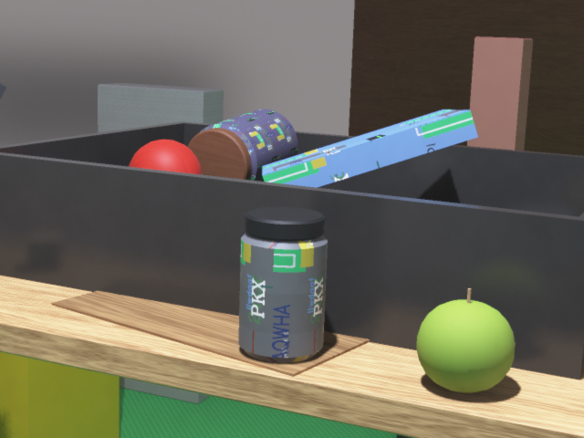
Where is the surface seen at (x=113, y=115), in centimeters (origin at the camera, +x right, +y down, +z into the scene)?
(-55.2, -32.1, 293.8)

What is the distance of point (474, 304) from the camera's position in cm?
66.6

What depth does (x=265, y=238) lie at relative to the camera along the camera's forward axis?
697 millimetres

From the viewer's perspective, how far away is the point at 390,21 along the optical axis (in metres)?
6.02

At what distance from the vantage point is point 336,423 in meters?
2.88

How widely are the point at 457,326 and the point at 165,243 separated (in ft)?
1.00

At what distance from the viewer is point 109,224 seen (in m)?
0.87

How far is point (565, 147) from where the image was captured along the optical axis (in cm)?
485.8

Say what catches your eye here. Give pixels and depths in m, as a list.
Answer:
- book (373, 150): 0.916 m

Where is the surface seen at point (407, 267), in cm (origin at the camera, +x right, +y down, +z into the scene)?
(9.1, 3.9, 75.0)

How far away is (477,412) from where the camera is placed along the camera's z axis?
0.64 m

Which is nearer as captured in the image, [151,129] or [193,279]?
[193,279]

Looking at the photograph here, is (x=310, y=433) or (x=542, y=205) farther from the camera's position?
(x=310, y=433)

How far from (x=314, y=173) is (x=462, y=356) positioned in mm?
321

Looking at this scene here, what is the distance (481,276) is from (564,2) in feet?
14.44

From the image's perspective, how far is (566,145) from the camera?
4.85 meters

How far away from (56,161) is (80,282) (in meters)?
0.12

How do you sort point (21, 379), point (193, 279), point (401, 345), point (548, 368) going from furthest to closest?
point (21, 379) → point (193, 279) → point (401, 345) → point (548, 368)
